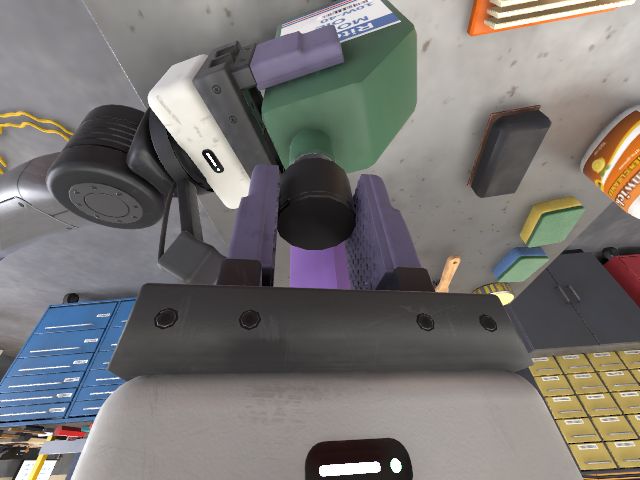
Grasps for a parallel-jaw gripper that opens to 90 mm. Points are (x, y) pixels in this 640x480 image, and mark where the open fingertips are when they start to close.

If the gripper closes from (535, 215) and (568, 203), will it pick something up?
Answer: No

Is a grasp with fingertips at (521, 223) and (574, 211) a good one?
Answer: Yes

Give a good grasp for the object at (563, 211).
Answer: [[524, 218], [581, 198]]

